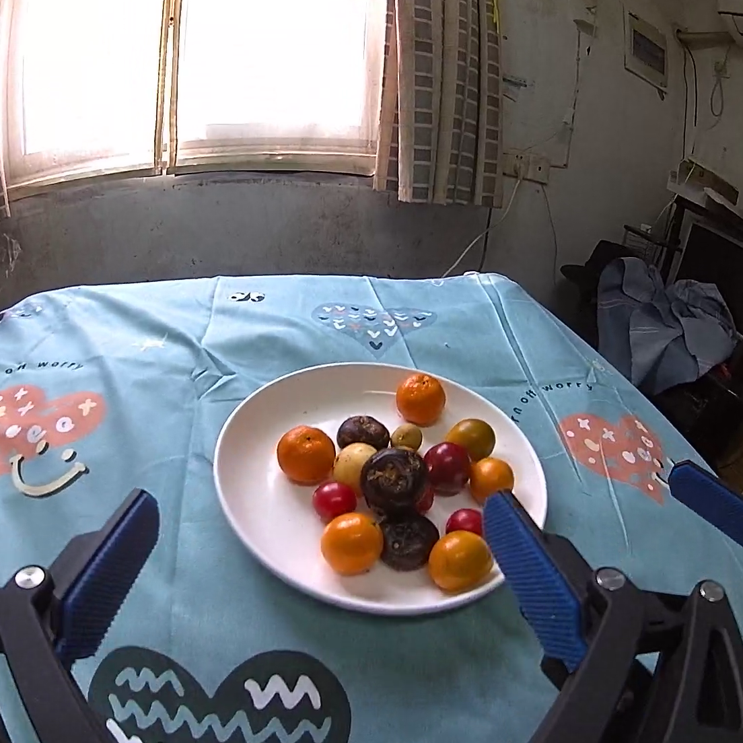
**Question:** For a two-finger grasp, how wide is the dark passion fruit at (395, 475)? (Unit: inches)
**Answer:** 1.7 inches

**Question:** depth from camera for the red tomato at (332, 499)
(Unit: inches)
**Answer:** 10.7 inches

**Question:** How far would I have to move to get from the soft red fruit at (447, 463) to the dark passion fruit at (395, 475) in a straight line? (Unit: inches)
**Answer:** 2.3 inches

